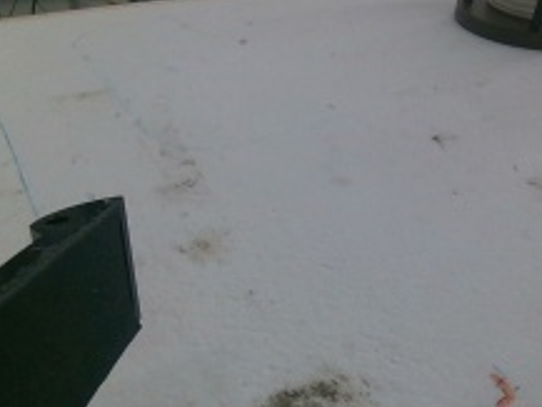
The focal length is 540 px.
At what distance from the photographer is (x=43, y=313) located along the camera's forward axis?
0.071 meters

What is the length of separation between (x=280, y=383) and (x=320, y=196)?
88 millimetres

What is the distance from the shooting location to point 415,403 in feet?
0.444

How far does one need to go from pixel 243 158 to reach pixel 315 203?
0.044 m

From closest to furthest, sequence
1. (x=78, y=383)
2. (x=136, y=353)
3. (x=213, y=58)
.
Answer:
(x=78, y=383) < (x=136, y=353) < (x=213, y=58)

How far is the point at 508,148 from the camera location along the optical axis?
9.62 inches

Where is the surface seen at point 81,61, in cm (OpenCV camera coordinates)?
(-10.6, -8.1, 32.2)

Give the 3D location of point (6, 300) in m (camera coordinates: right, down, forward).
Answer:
(-0.029, 0.011, 0.064)

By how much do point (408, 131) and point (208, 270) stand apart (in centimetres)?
13.0

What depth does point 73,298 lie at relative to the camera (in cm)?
7.7

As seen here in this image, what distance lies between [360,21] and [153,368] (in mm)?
322

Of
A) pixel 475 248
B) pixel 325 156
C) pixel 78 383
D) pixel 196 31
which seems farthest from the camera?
pixel 196 31

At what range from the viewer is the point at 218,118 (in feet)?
0.876

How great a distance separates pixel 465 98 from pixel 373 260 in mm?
152

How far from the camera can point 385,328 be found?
0.514 feet

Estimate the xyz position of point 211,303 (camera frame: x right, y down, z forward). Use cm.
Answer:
(-1.7, 3.0, 16.7)

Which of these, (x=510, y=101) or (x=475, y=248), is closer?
(x=475, y=248)

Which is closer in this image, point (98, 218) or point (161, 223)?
point (98, 218)

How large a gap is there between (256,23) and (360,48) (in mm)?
81

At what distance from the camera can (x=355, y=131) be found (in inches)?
10.12

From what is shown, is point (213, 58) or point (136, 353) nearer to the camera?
point (136, 353)

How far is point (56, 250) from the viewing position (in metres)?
0.076

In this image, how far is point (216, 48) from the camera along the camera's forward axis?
0.346 m
